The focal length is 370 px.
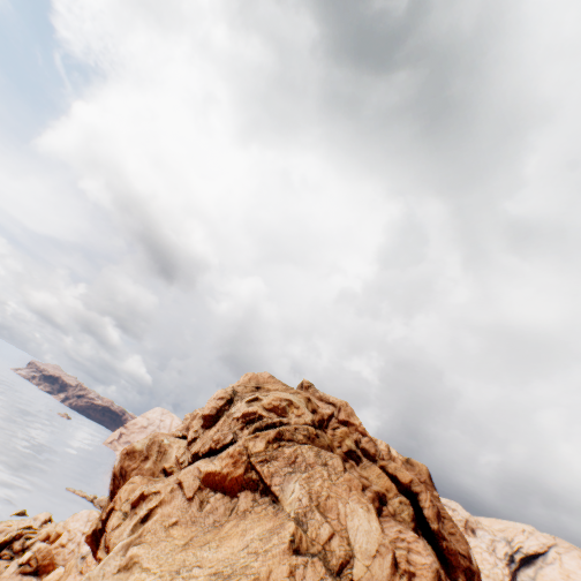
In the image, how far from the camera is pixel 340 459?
32.1 m

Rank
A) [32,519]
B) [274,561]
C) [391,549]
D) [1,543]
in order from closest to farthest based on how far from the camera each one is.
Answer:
[274,561]
[391,549]
[1,543]
[32,519]

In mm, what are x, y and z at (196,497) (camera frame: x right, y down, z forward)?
(-7479, 16706, 27552)

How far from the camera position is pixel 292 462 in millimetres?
29945

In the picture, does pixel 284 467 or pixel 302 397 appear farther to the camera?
pixel 302 397

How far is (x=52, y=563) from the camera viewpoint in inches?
1765

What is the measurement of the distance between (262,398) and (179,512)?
462 inches

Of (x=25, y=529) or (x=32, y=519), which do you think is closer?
(x=25, y=529)

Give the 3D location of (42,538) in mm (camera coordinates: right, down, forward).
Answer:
(-36795, 37432, 49455)

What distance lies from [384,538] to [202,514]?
46.6 ft

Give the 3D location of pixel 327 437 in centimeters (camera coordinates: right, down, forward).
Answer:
(358, 1524, 3639)

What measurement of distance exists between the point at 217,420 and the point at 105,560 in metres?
13.5

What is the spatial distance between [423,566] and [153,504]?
22.0 metres

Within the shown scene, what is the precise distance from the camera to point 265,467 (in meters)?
29.1

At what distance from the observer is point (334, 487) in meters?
29.5

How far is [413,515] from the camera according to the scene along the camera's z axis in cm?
3409

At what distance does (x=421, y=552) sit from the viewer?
29998 millimetres

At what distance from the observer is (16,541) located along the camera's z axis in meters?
48.1

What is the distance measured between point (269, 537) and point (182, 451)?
12827mm

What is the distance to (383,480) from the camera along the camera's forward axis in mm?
35059

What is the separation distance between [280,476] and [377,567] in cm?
923

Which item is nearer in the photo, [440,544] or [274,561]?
[274,561]

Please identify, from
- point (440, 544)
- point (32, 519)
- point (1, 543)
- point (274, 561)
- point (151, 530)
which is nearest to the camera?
point (274, 561)
